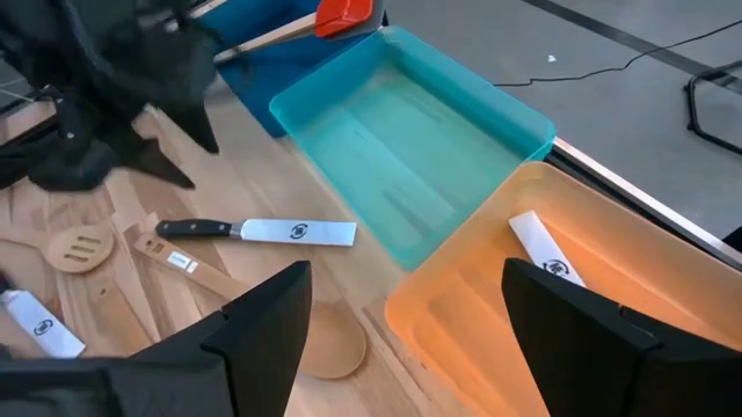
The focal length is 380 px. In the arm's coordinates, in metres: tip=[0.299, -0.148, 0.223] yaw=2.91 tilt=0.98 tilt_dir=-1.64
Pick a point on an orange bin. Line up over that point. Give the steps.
Orange bin: pixel (638, 265)
Spot straight below the gripper: (461, 393)
Gap right in the image ≈ 0.155 m
Gap up in the image ≈ 0.090 m
Image right, in the arm's axes = (cos(yaw), sin(yaw)) = (cos(2.91), sin(2.91)) = (-0.973, 0.230)
Image up, in the arm's axes = (-sin(yaw), cos(yaw)) = (-0.230, -0.973)
Move = gap right × image right + gap up × image up = 0.155 × (-0.973, 0.230) + 0.090 × (-0.230, -0.973) = (-0.172, -0.052) m
Goal = tip + move = (0.299, -0.148) + (-0.172, -0.052) = (0.127, -0.200) m
Distance to move = √((-0.172)² + (-0.052)²) = 0.180 m
Lined up already (within 0.02 m)? 0.180 ≥ 0.02, so no
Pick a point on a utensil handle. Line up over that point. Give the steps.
Utensil handle: pixel (151, 244)
Spot straight below the gripper: (461, 393)
Gap right in the image ≈ -0.331 m
Gap up in the image ≈ 0.162 m
Image right, in the arm's axes = (cos(yaw), sin(yaw)) = (cos(2.91), sin(2.91)) = (-0.973, 0.230)
Image up, in the arm's axes = (-sin(yaw), cos(yaw)) = (-0.230, -0.973)
Move = gap right × image right + gap up × image up = -0.331 × (-0.973, 0.230) + 0.162 × (-0.230, -0.973) = (0.285, -0.234) m
Goal = tip + move = (0.299, -0.148) + (0.285, -0.234) = (0.584, -0.382) m
Distance to move = √(0.285² + (-0.234)²) = 0.369 m
Lined up already (within 0.02 m)? 0.369 ≥ 0.02, so no
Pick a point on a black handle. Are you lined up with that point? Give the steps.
Black handle: pixel (191, 227)
Spot straight below the gripper: (461, 393)
Gap right in the image ≈ -0.276 m
Gap up in the image ≈ 0.174 m
Image right, in the arm's axes = (cos(yaw), sin(yaw)) = (cos(2.91), sin(2.91)) = (-0.973, 0.230)
Image up, in the arm's axes = (-sin(yaw), cos(yaw)) = (-0.230, -0.973)
Move = gap right × image right + gap up × image up = -0.276 × (-0.973, 0.230) + 0.174 × (-0.230, -0.973) = (0.229, -0.233) m
Goal = tip + move = (0.299, -0.148) + (0.229, -0.233) = (0.528, -0.381) m
Distance to move = √(0.229² + (-0.233)²) = 0.327 m
Lined up (within 0.02 m)? 0.327 ≥ 0.02, so no
